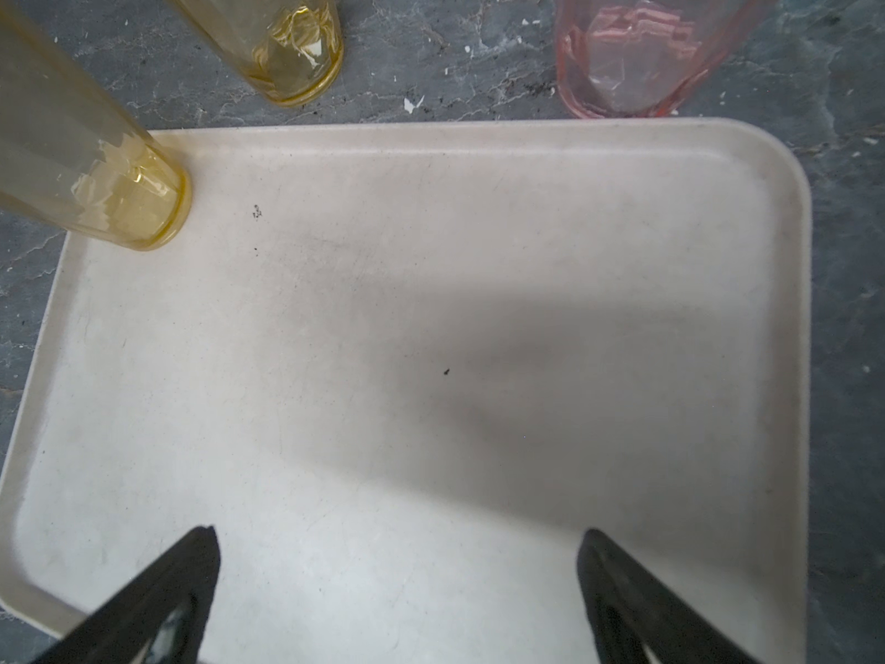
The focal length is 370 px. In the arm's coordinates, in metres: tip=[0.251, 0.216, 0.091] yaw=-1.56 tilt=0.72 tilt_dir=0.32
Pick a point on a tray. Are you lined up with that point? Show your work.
Tray: at (455, 344)
Going straight down, the gripper lands at: (439, 488)
Error right in the picture ≈ 0.010 m
Error up in the picture ≈ 0.061 m
Picture right, in the arm's axes = (cos(yaw), sin(yaw)) = (cos(-1.56), sin(-1.56)) = (0.011, -1.000)
Picture up, in the arm's axes = (-sin(yaw), cos(yaw)) = (1.000, 0.011)
Move = error right × picture right + error up × picture up = 0.010 × (0.011, -1.000) + 0.061 × (1.000, 0.011) = (0.061, -0.009) m
Target = tip + move = (0.251, 0.216) + (0.061, -0.009) = (0.312, 0.207) m
Length of the move = √(0.061² + (-0.009)²) = 0.062 m
Lined up (within 0.02 m)? 0.062 ≥ 0.02, so no
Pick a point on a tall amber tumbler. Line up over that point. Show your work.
Tall amber tumbler: at (9, 130)
Going straight down, the gripper lands at: (439, 488)
Error right in the picture ≈ -0.155 m
Error up in the picture ≈ 0.137 m
Picture right, in the arm's axes = (cos(yaw), sin(yaw)) = (cos(-1.56), sin(-1.56)) = (0.011, -1.000)
Picture up, in the arm's axes = (-sin(yaw), cos(yaw)) = (1.000, 0.011)
Move = error right × picture right + error up × picture up = -0.155 × (0.011, -1.000) + 0.137 × (1.000, 0.011) = (0.135, 0.157) m
Target = tip + move = (0.251, 0.216) + (0.135, 0.157) = (0.386, 0.373) m
Length of the move = √(0.135² + 0.157²) = 0.207 m
Lined up to begin with (within 0.02 m)? 0.207 ≥ 0.02, so no
